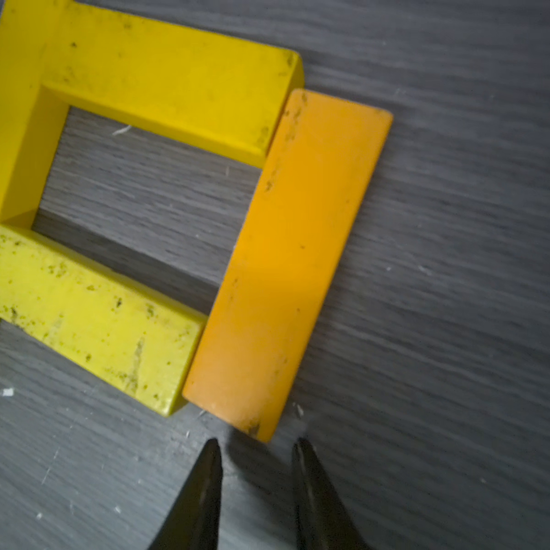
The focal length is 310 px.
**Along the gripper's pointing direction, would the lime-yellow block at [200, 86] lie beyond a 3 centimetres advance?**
yes

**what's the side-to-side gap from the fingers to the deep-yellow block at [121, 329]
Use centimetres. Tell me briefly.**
About 4.7 centimetres to the left, I think.

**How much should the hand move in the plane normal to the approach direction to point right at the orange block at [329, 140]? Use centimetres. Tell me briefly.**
About 1.7 centimetres to the right and 8.1 centimetres up.

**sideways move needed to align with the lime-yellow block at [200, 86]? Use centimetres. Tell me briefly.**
Around 2.1 centimetres to the left.

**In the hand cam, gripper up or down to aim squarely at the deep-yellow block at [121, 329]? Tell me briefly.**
Up from the camera's view.

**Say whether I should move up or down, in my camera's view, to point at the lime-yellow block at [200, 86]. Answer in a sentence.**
It has to go up to point at the lime-yellow block at [200, 86].

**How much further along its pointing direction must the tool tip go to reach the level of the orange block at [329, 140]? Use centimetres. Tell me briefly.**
Approximately 2.9 centimetres.

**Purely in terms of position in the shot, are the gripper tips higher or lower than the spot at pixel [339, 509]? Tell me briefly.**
The gripper tips are higher in the shot.

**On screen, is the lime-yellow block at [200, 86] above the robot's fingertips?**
Yes.

